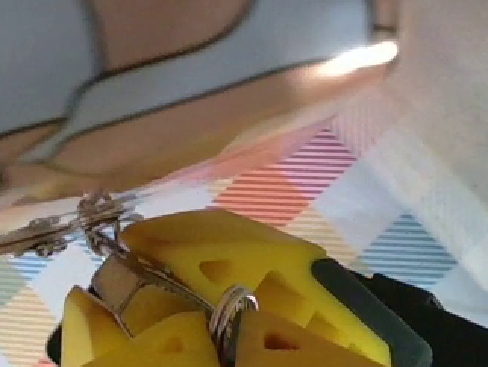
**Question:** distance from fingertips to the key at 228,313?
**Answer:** Something like 0.9 cm.

